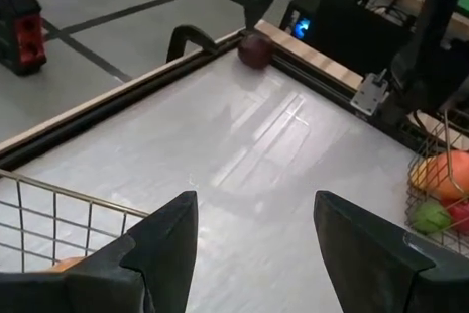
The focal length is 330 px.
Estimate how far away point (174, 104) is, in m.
0.543
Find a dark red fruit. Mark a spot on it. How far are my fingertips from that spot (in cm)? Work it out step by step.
Where the fingertips would meet: pixel (256, 207), depth ≈ 11.0 cm
Dark red fruit: pixel (255, 46), depth ≈ 66.7 cm
Ahead = object depth - fingertip depth = 66.7 - 11.0 = 55.7 cm
Right of the fingertips ≈ 5.0 cm
Down from the fingertips ≈ -23.0 cm
Total distance = √(ahead² + right² + down²) = √(55.7² + 5.0² + (-23.0)²) = 60.5 cm
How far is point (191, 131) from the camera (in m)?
0.512
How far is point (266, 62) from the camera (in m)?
0.684
